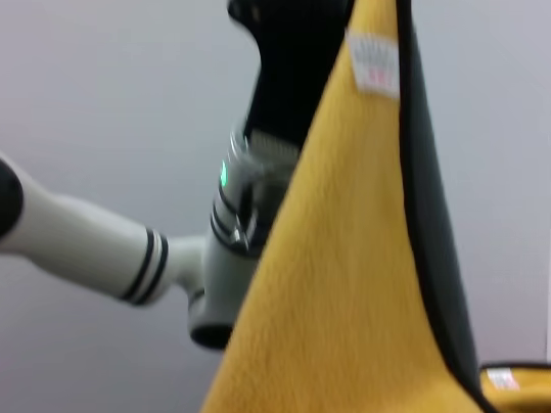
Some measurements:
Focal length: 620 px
camera-to-point <30, 141> distance:
65.2 cm
camera depth of point <70, 88>:
66.3 cm
depth to point <494, 53>:
77.1 cm
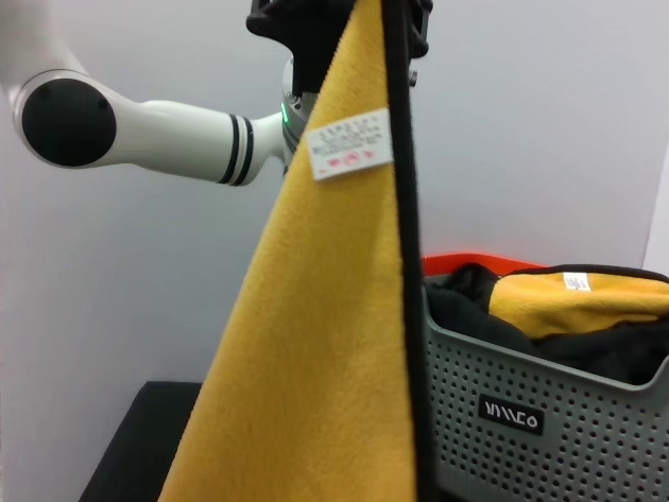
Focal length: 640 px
camera-to-point <555, 436> distance:
51.9 cm
camera depth of point <535, 177>:
77.6 cm
depth to point <478, 390>:
55.2 cm
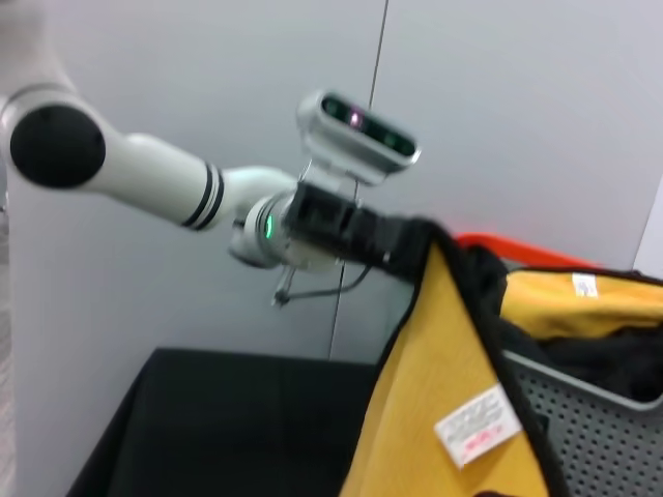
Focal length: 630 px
camera-to-point <404, 201> distance:
76.0 cm
camera depth of point <489, 97>:
73.0 cm
depth to point <25, 284>:
72.8 cm
